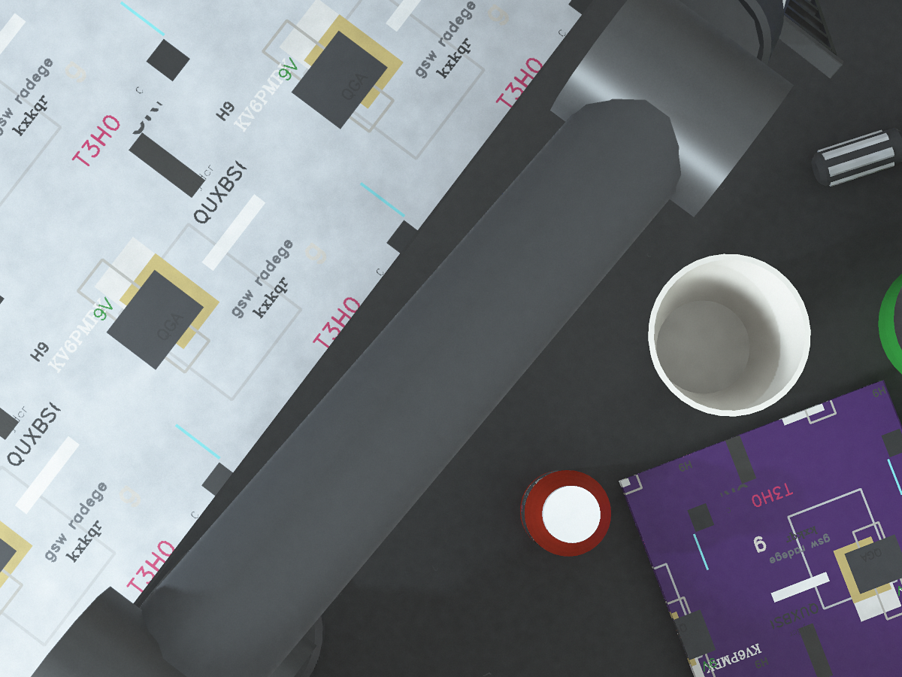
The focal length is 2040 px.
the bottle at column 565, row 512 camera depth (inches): 42.5
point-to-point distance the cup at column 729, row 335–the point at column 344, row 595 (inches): 10.5
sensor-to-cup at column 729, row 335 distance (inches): 46.4
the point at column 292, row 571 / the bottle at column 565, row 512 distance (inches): 13.2
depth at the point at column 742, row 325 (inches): 46.4
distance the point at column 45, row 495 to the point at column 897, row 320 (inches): 36.4
